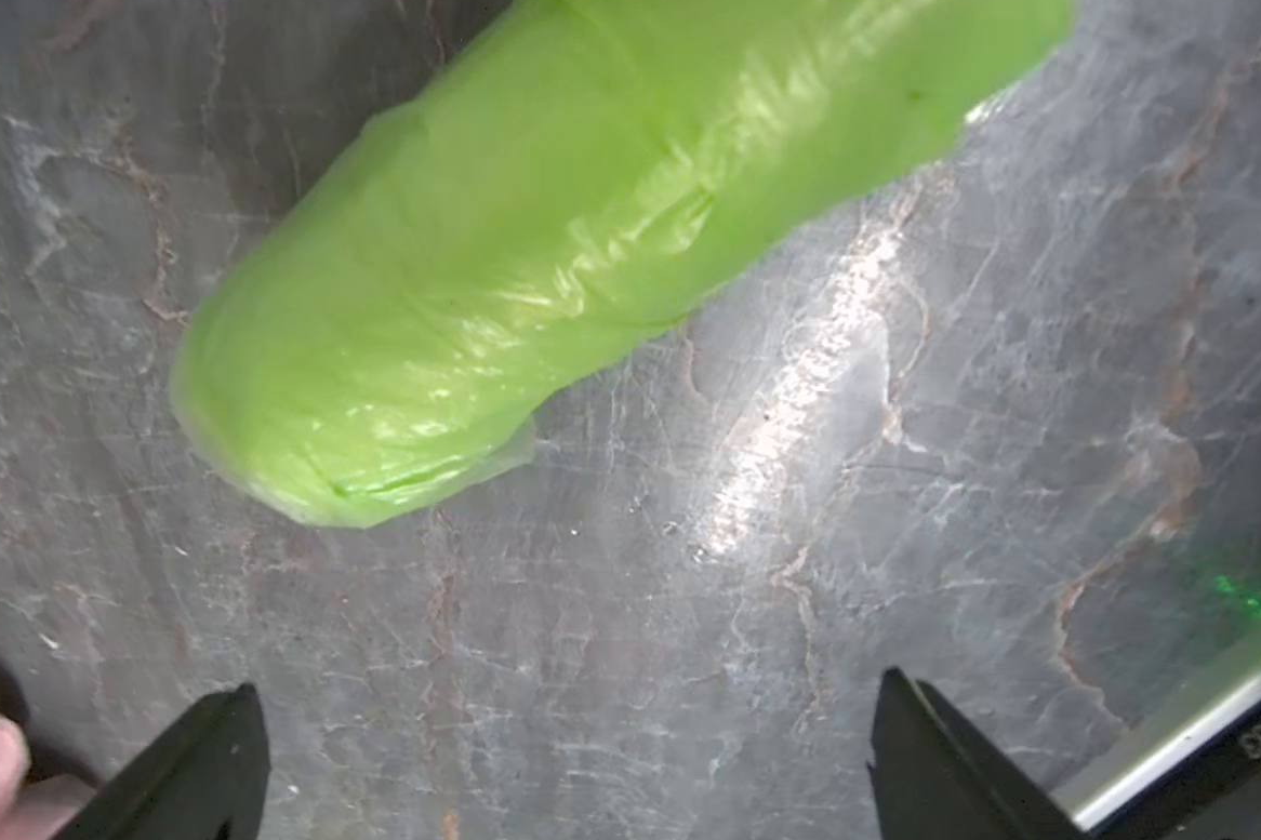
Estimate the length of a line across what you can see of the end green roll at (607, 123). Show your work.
True size ≈ 4.6 cm
Endpoints: (505, 12), (742, 270)
Apparent size = sqrt((742 - 505)^2 + (270 - 12)^2) = 350 px
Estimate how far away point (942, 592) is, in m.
0.183
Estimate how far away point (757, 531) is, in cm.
18.0
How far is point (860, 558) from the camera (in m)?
0.181
